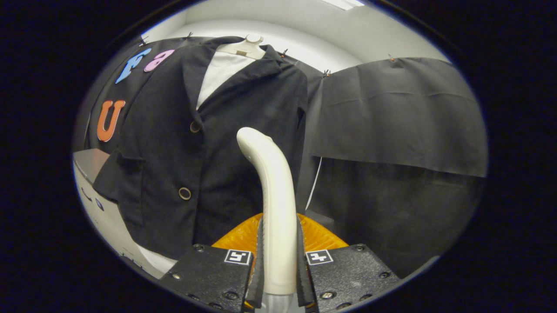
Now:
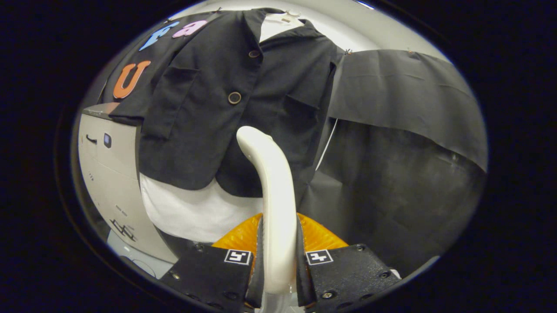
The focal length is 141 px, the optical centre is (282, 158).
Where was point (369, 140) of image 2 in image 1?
[356, 177]
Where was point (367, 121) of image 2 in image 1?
[353, 156]
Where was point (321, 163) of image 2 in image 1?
[310, 203]
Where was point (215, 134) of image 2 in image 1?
[178, 225]
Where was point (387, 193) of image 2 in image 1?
[380, 229]
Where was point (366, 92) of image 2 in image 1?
[348, 122]
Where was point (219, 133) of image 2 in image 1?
[181, 223]
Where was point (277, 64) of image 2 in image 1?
[221, 135]
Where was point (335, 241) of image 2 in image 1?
on the gripper
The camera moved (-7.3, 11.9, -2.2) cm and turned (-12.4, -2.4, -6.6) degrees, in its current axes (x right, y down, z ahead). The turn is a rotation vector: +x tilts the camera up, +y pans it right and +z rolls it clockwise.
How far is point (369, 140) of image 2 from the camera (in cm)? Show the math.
In image 1: (356, 177)
Lens distortion: too large to triangulate
Depth by eye: about 61.3 cm
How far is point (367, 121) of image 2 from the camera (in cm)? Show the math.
In image 1: (353, 156)
Lens distortion: too large to triangulate
Depth by eye: about 57.7 cm
